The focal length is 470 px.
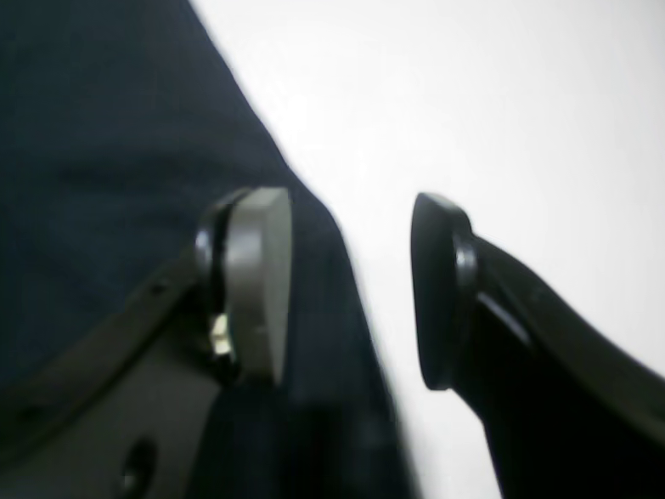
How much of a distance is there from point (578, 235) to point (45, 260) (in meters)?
0.300

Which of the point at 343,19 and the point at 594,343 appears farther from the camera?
the point at 343,19

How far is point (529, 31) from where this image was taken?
0.340m

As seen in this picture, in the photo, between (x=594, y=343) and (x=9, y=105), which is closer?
(x=594, y=343)

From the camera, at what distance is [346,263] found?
0.236 meters

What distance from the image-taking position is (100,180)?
7.50 inches

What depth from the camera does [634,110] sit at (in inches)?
14.21

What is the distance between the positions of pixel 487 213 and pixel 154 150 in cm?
19.2

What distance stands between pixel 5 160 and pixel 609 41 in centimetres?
42.7

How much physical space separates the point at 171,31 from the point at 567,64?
0.285 metres

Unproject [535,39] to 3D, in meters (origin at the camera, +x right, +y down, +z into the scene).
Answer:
(0.152, -0.157, 0.340)

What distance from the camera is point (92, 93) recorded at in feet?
0.712

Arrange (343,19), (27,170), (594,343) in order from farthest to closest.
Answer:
(343,19), (27,170), (594,343)

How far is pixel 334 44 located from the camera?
0.274 metres

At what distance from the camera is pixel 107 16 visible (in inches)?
8.97

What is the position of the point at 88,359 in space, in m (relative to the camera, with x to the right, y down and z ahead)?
(-0.035, 0.016, 0.068)

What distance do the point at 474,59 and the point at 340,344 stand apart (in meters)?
0.217

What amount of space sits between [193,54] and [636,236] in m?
0.313

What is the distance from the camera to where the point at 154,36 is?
23.3 centimetres

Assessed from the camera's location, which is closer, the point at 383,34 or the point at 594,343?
the point at 594,343

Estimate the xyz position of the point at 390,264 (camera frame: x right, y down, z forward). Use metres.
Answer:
(0.032, 0.008, 0.253)

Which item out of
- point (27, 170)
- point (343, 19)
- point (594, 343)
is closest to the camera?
point (594, 343)

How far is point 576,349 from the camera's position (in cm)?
6.5
